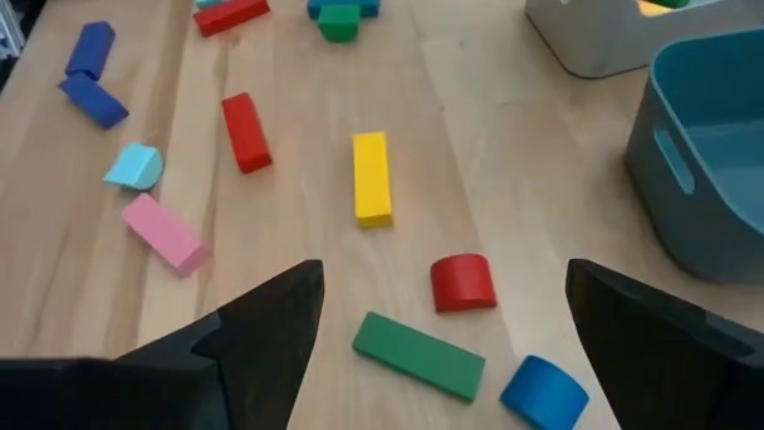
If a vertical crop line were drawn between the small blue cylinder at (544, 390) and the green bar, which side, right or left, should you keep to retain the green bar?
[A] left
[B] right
[A]
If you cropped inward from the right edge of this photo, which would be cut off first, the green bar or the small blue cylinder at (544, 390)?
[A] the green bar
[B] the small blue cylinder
[B]
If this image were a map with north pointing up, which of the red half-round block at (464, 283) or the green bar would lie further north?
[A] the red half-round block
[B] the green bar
[A]
